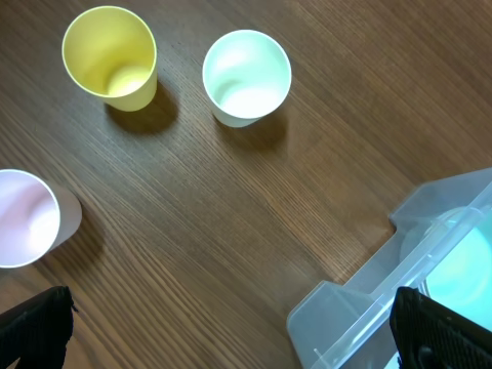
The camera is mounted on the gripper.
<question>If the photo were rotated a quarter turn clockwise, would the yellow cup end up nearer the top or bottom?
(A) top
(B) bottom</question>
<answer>A</answer>
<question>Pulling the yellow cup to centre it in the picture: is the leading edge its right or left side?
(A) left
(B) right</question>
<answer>B</answer>
